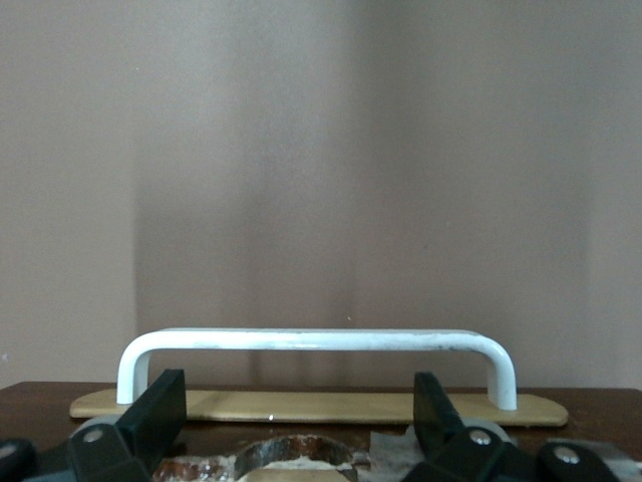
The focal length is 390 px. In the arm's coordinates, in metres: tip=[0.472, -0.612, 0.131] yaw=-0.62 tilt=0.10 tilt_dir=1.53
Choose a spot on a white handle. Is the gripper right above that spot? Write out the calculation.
White handle: pixel (316, 342)
Spot straight below the gripper: (299, 392)
Offset right in the image ≈ 0.008 m
Offset up in the image ≈ 0.023 m
Image right, in the arm's axes = (cos(yaw), sin(yaw)) = (cos(-0.62), sin(-0.62)) = (0.814, -0.581)
Image up, in the arm's axes = (-sin(yaw), cos(yaw)) = (0.581, 0.814)
Move = offset right × image right + offset up × image up = 0.008 × (0.814, -0.581) + 0.023 × (0.581, 0.814) = (0.020, 0.014) m
New position = tip + move = (0.472, -0.612) + (0.020, 0.014) = (0.492, -0.598) m
Length of the move = √(0.020² + 0.014²) = 0.024 m
Lined up (within 0.02 m)? 0.024 ≥ 0.02, so no
